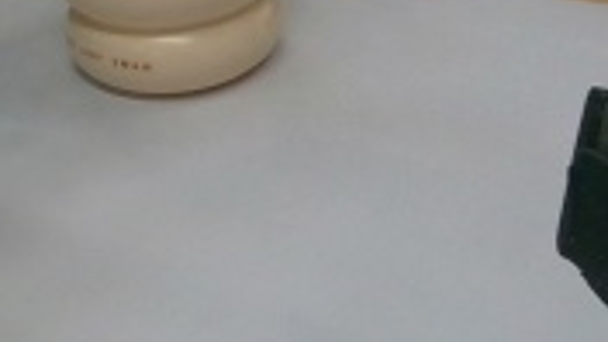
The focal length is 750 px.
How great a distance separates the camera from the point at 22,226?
260 millimetres

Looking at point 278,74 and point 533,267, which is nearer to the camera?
point 533,267

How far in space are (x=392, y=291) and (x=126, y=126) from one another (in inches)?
5.28

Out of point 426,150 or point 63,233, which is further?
point 426,150

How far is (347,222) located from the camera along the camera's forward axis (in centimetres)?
26.4

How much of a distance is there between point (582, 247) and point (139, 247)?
179 mm

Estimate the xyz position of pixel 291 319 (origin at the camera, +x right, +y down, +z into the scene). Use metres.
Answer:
(-0.005, 0.043, 0.230)

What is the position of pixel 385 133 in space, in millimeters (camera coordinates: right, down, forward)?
(31, -16, 305)

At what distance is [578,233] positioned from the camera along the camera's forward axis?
98 mm

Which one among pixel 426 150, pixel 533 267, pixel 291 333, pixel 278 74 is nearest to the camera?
pixel 291 333

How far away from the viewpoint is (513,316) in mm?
233

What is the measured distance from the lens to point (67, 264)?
24.5cm

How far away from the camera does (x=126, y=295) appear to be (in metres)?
0.24

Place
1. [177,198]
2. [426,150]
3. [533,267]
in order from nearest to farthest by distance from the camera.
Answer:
[533,267] < [177,198] < [426,150]

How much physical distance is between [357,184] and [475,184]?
0.133ft

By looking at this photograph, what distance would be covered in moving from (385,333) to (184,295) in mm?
61

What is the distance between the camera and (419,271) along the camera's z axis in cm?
24.7

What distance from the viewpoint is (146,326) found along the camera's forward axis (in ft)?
0.74

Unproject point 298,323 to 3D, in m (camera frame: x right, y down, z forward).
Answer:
(-0.003, 0.044, 0.229)

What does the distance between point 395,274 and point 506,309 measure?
0.106 feet

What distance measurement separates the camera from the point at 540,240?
258mm

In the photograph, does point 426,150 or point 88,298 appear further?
point 426,150

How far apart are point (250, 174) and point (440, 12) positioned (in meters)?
0.16
